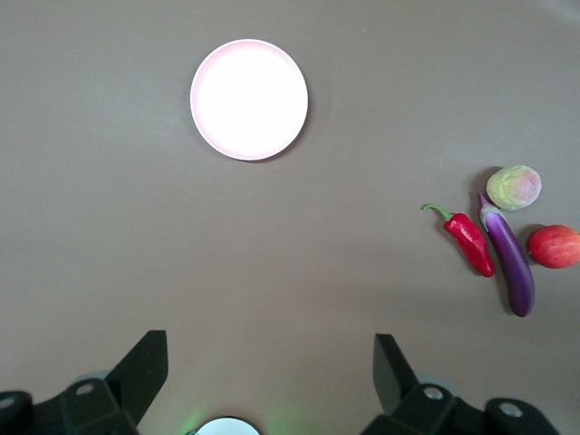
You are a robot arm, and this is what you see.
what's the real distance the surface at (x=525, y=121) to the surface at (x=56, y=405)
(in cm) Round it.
Just about 75 centimeters.
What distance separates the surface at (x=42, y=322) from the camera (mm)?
Roughly 666 millimeters from the viewpoint.
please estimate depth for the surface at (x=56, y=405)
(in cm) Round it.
Close to 10 centimeters.
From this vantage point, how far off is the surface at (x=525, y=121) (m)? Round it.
0.62 meters from the camera.
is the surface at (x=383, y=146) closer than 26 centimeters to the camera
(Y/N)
N.
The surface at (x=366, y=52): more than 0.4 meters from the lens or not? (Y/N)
Y.
